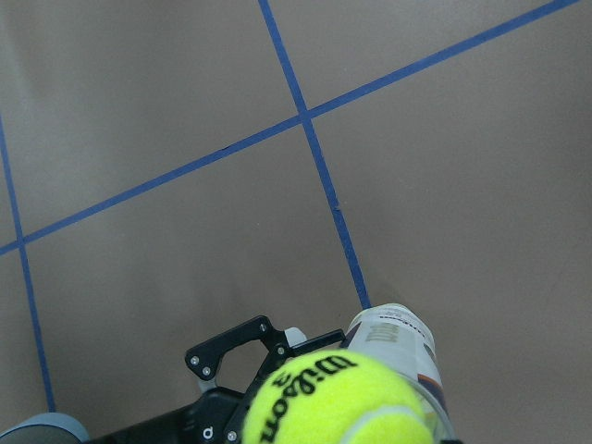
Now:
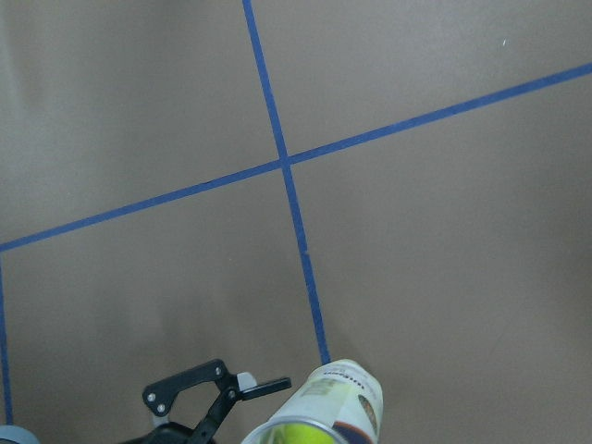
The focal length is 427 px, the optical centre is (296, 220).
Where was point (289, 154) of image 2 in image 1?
[308, 108]
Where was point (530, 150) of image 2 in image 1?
[572, 69]
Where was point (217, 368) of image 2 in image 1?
[262, 325]
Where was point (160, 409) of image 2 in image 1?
[205, 372]
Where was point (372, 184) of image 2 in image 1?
[401, 128]
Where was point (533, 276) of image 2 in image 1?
[587, 204]
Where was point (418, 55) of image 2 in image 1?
out of view
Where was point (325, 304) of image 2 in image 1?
[363, 260]
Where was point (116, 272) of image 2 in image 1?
[143, 251]
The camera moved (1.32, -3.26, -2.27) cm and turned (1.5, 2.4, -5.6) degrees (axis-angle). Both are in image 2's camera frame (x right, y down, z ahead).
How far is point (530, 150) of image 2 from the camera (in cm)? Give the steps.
In image 1: (572, 69)
Lens distortion: small
Without the rotation = (572, 69) rotated by (-1.5, -2.4, 5.6) degrees = (558, 111)
Shift in y = 111 - 150 = -39 px
Pixels from centre = 111 - 220 = -109 px
Depth = (focal length * move down - pixels from centre * move ahead) / shift = (427 * (-3.26) - (-109) * (-2.27)) / (-39) = (-1392.02 - 247.43) / (-39) = -1639.45 / (-39) = 42.0 cm
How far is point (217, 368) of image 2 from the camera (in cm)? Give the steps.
In image 1: (262, 325)
Lens distortion: small
Without the rotation = (262, 325) rotated by (-1.5, -2.4, 5.6) degrees = (233, 333)
Shift in y = 333 - 368 = -35 px
Pixels from centre = 333 - 220 = 113 px
Depth = (focal length * move down - pixels from centre * move ahead) / shift = (427 * (-3.26) - 113 * (-2.27)) / (-35) = (-1392.02 - (-256.51)) / (-35) = -1135.51 / (-35) = 32.4 cm
